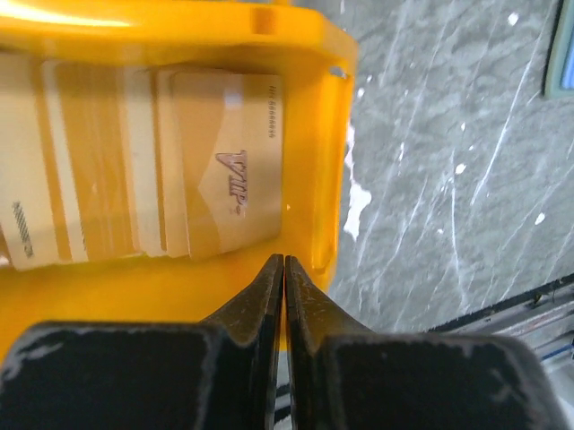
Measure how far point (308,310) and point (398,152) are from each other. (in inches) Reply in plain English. The distance separating point (308,310) and point (398,152) is roughly 6.4 inches.
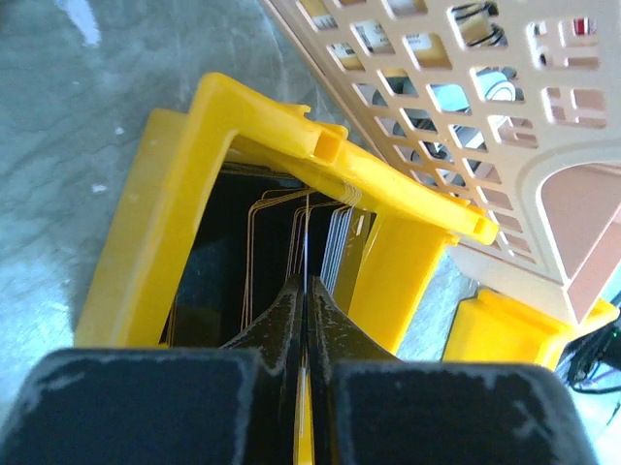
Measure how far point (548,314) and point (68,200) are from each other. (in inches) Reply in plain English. The distance separating point (548,314) and point (68,200) is roughly 11.5 inches.
